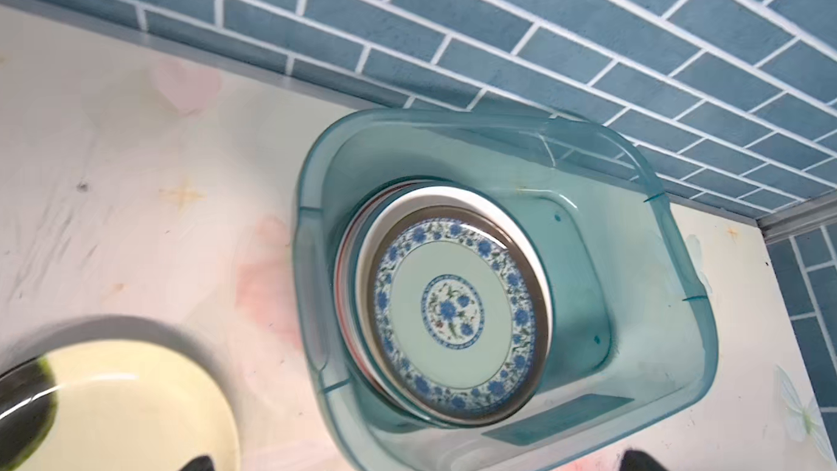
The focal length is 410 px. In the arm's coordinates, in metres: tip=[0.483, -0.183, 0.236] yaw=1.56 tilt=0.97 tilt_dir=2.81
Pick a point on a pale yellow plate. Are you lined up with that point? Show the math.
Pale yellow plate: pixel (69, 443)
Where the gripper would land if it went straight down: (280, 439)
Gap right in the image ≈ -0.118 m
Gap up in the image ≈ -0.001 m
Image right, in the arm's axes = (cos(yaw), sin(yaw)) = (cos(1.56), sin(1.56)) = (0.011, 1.000)
Image up, in the arm's axes = (-sin(yaw), cos(yaw)) = (-1.000, 0.011)
Move = gap right × image right + gap up × image up = -0.118 × (0.011, 1.000) + (-0.001) × (-1.000, 0.011) = (0.000, -0.118) m
Target = tip + move = (0.483, -0.183) + (0.000, -0.118) = (0.483, -0.301) m
Length of the move = √(0.000² + (-0.118)²) = 0.118 m
Lined up (within 0.02 m)? 0.118 ≥ 0.02, so no
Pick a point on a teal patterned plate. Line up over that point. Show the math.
Teal patterned plate: pixel (454, 316)
Where the gripper would land if it went straight down: (280, 439)
Gap right in the image ≈ 0.114 m
Gap up in the image ≈ 0.080 m
Image right, in the arm's axes = (cos(yaw), sin(yaw)) = (cos(1.56), sin(1.56)) = (0.011, 1.000)
Image up, in the arm's axes = (-sin(yaw), cos(yaw)) = (-1.000, 0.011)
Move = gap right × image right + gap up × image up = 0.114 × (0.011, 1.000) + 0.080 × (-1.000, 0.011) = (-0.079, 0.115) m
Target = tip + move = (0.483, -0.183) + (-0.079, 0.115) = (0.404, -0.068) m
Length of the move = √((-0.079)² + 0.115²) = 0.140 m
Lined up to begin with (within 0.02 m)? 0.140 ≥ 0.02, so no
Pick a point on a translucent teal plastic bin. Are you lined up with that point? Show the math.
Translucent teal plastic bin: pixel (637, 316)
Where the gripper would land if it went straight down: (280, 439)
Gap right in the image ≈ 0.367 m
Gap up in the image ≈ 0.112 m
Image right, in the arm's axes = (cos(yaw), sin(yaw)) = (cos(1.56), sin(1.56)) = (0.011, 1.000)
Image up, in the arm's axes = (-sin(yaw), cos(yaw)) = (-1.000, 0.011)
Move = gap right × image right + gap up × image up = 0.367 × (0.011, 1.000) + 0.112 × (-1.000, 0.011) = (-0.108, 0.368) m
Target = tip + move = (0.483, -0.183) + (-0.108, 0.368) = (0.375, 0.185) m
Length of the move = √((-0.108)² + 0.368²) = 0.384 m
Lined up (within 0.02 m)? 0.384 ≥ 0.02, so no
